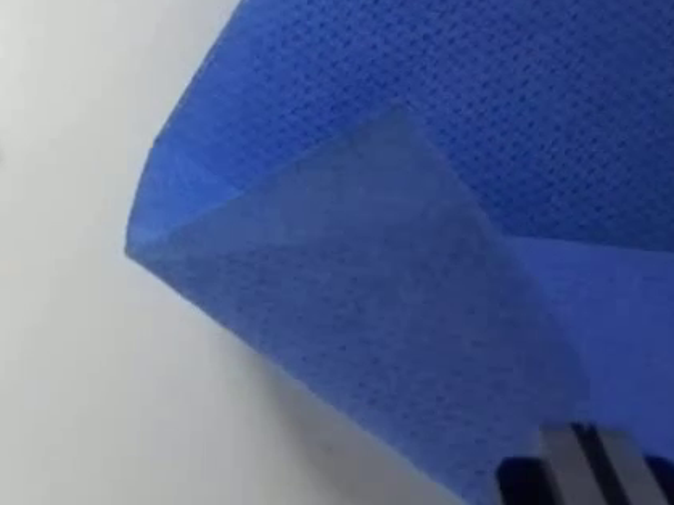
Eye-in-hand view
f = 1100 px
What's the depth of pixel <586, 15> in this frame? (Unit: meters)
0.288m
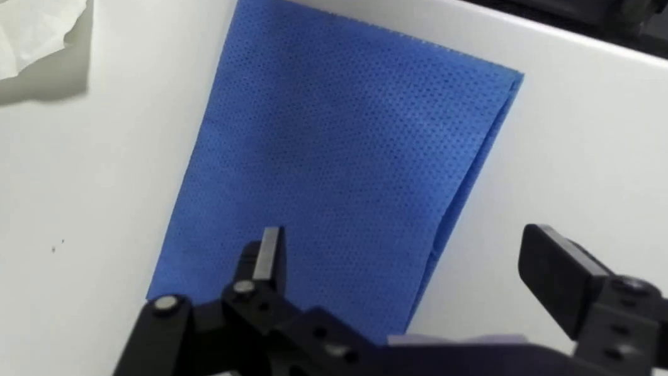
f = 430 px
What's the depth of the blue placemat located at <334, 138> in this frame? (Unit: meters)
0.267m
